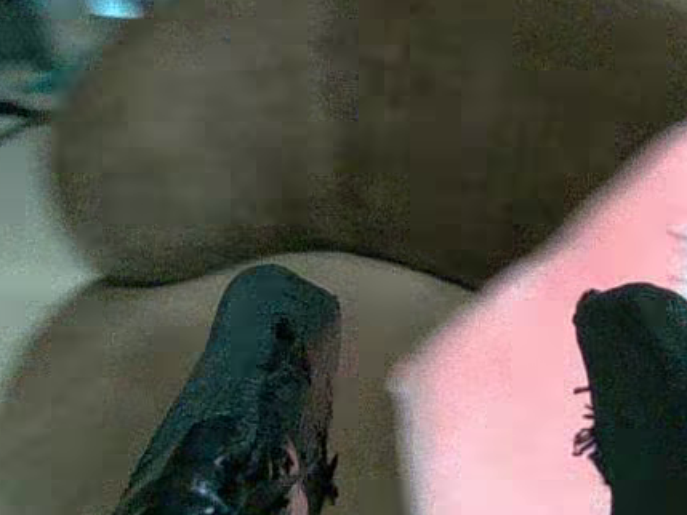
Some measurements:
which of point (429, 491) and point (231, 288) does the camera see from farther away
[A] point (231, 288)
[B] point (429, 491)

B

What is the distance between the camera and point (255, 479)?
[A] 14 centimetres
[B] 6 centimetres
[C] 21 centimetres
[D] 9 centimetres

B

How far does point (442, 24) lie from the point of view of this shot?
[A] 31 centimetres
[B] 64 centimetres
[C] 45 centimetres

B

